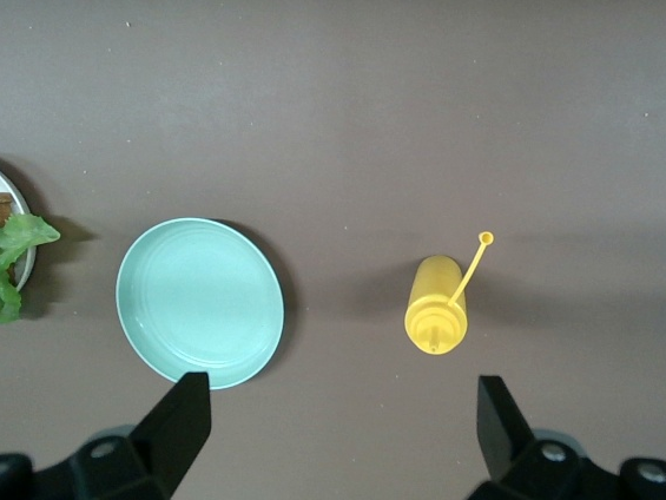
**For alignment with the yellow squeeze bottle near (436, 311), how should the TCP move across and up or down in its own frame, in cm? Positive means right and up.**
(+5.6, -3.0)

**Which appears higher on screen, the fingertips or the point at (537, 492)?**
the fingertips

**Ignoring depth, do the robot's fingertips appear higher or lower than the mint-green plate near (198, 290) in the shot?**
lower

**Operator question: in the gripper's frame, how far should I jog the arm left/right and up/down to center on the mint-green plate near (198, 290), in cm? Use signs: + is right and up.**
(-19.2, -6.4)

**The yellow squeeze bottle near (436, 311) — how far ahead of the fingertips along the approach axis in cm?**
17.4

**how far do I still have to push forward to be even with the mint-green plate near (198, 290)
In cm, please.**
35.6

